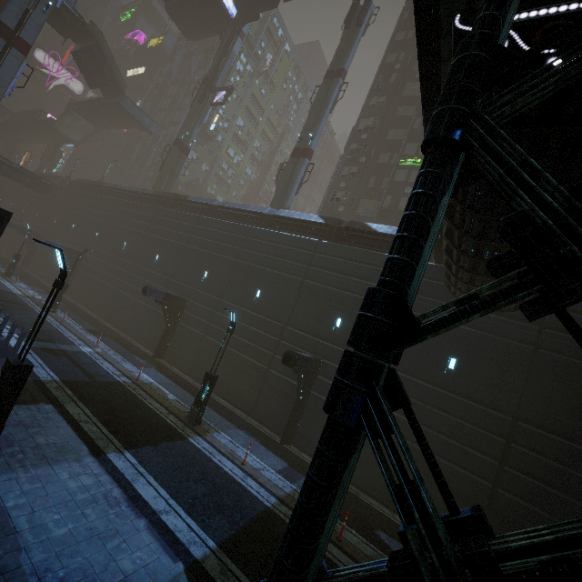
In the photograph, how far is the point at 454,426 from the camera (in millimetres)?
13008

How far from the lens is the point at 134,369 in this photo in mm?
17812

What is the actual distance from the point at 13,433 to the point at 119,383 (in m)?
6.43

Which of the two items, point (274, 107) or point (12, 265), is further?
point (274, 107)

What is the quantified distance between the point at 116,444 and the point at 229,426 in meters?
6.15

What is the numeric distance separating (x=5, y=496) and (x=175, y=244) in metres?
21.2

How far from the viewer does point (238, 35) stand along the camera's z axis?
3884 cm

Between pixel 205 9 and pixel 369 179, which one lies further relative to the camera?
pixel 205 9

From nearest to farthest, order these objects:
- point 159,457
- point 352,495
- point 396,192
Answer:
1. point 159,457
2. point 352,495
3. point 396,192

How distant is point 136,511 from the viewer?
7.70 meters

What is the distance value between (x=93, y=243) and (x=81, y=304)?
23.2ft

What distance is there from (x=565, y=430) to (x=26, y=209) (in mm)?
63589

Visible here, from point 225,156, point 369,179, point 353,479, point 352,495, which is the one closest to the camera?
point 352,495

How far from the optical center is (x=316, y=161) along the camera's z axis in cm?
7781

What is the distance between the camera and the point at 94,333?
2192 cm

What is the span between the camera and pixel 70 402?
11523mm

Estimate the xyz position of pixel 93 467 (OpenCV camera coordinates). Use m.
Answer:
(-5.85, 5.23, 8.60)

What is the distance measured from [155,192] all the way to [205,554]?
31.4 m

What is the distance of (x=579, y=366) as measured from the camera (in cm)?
1172

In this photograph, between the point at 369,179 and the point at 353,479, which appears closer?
the point at 353,479

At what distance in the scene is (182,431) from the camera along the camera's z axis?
41.9ft

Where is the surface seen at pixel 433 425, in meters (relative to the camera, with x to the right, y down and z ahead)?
(6.54, 6.16, 13.37)

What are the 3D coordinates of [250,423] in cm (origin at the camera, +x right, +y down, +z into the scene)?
(-234, 764, 1680)
